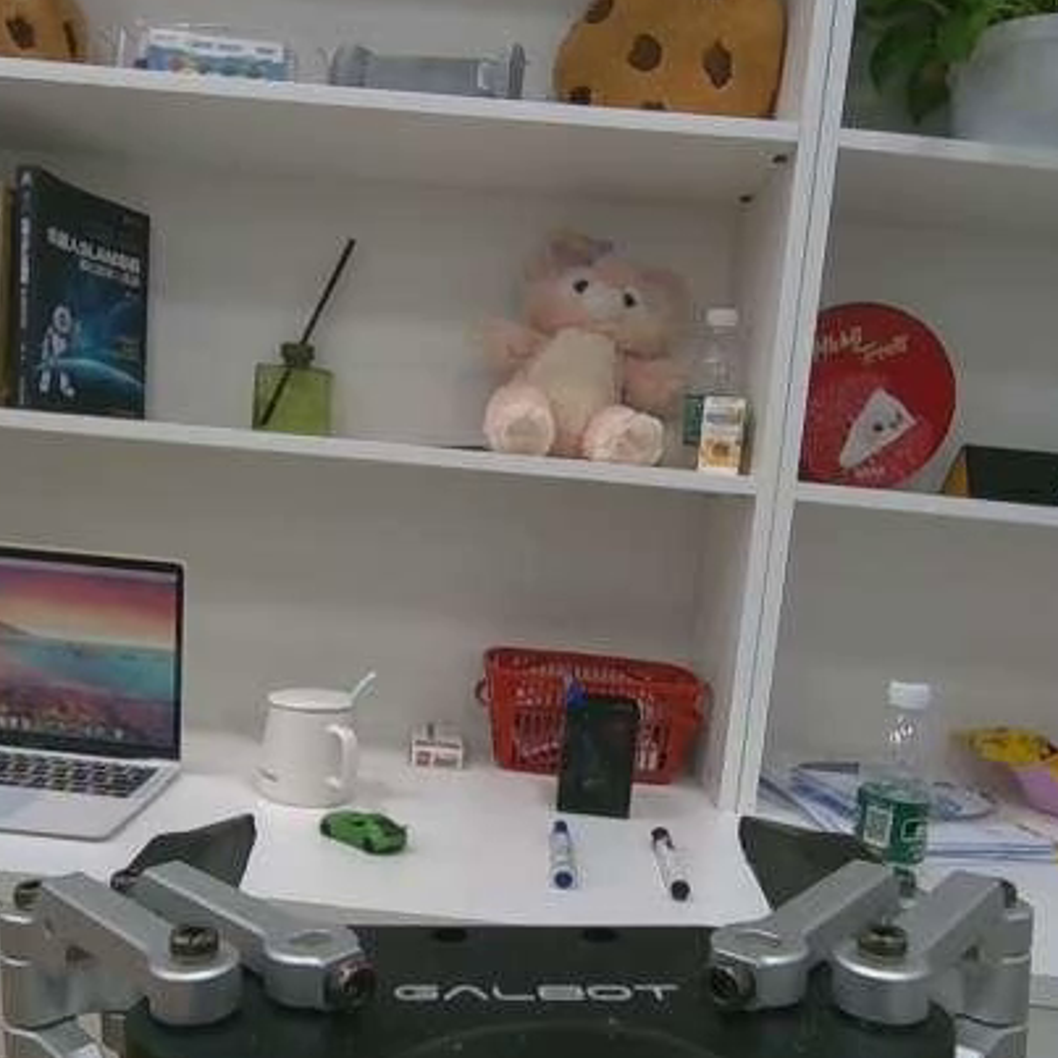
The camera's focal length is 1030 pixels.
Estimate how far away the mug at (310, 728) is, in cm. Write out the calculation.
Physical span ≈ 10.3 cm
Opposite edges: (303, 803), (314, 688)
Span in the image = √((314 - 303)² + (803 - 688)²) = 116 px
Distance = focal length × physical span / span in the image = 1030 × 10.3 / 116 = 91.5 cm
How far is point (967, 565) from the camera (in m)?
1.23
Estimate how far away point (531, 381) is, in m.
1.11
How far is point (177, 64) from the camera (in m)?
1.03
